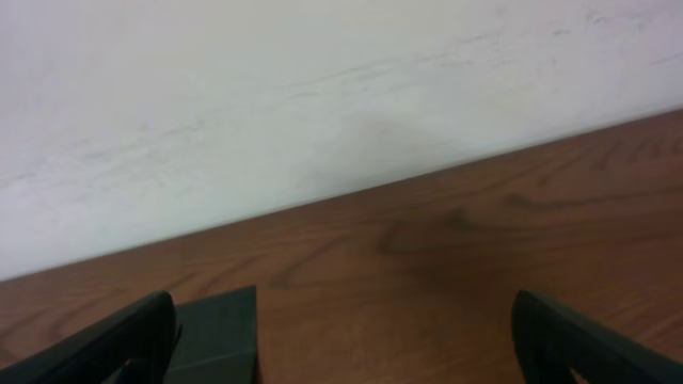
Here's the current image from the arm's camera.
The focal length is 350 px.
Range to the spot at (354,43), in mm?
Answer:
The depth is 370 millimetres.
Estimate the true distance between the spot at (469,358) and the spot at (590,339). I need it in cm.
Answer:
Looks like 30.2 centimetres.
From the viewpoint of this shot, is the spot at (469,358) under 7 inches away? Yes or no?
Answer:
no
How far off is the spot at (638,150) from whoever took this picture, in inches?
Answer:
Depth: 16.8 inches.
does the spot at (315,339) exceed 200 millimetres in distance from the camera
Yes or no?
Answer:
yes
